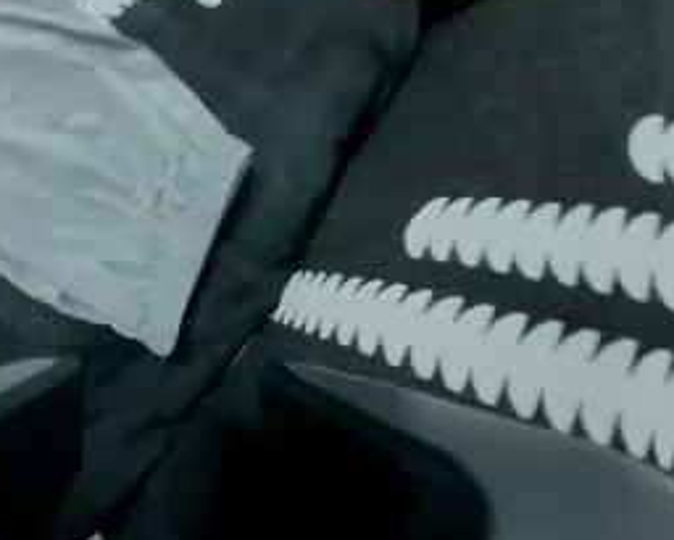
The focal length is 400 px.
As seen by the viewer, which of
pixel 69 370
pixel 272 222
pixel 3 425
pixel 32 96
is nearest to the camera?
pixel 3 425

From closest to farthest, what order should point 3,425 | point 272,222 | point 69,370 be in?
point 3,425 → point 69,370 → point 272,222

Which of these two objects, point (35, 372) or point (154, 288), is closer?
point (35, 372)

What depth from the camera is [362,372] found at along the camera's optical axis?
24.4 cm

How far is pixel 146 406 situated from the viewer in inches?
11.30

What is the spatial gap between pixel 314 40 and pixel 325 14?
0.119 feet

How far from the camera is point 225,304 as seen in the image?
322 millimetres

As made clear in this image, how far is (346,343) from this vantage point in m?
0.263

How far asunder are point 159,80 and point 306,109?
14.6 cm

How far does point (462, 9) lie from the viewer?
37.9cm

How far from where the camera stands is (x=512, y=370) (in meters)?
0.206

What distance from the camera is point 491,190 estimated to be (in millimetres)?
263

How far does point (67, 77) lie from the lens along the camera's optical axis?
227 mm

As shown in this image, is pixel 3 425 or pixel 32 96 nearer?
pixel 3 425

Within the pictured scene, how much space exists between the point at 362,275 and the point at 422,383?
0.295 feet

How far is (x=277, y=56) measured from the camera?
1.134 ft

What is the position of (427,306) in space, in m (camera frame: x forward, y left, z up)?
(0.247, -0.053, -0.022)

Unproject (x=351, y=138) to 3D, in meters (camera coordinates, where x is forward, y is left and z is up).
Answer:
(0.389, -0.019, 0.127)

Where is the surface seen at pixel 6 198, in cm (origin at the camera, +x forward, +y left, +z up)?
(20.6, 22.4, 4.0)

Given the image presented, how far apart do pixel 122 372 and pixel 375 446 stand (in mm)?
269

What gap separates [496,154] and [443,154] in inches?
1.65

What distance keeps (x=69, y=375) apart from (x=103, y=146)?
0.767 ft

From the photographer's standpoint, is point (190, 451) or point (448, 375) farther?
point (190, 451)
